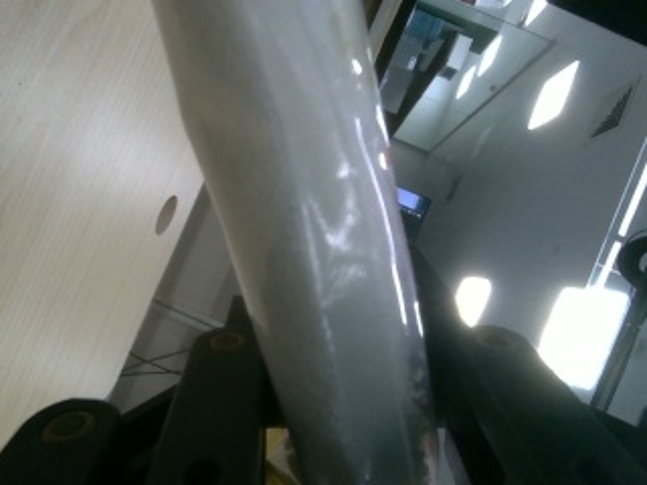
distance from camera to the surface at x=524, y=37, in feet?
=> ~13.9 ft.
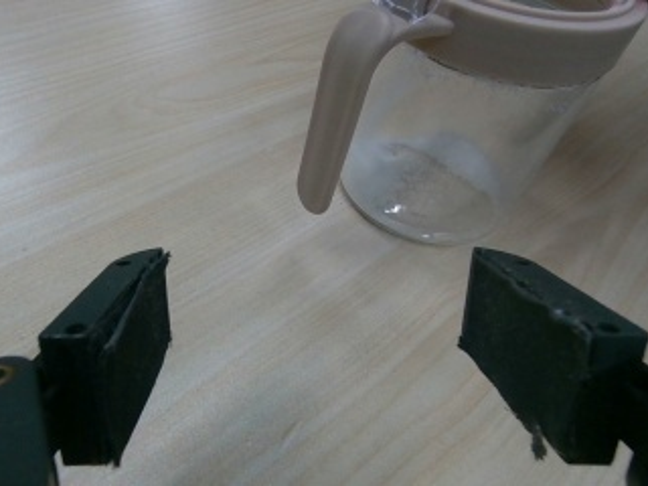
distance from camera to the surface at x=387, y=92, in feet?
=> ~0.5 ft.
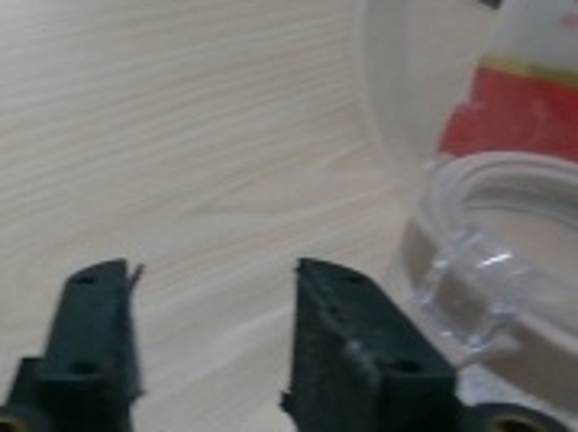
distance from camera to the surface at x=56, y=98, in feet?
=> ~1.1 ft.
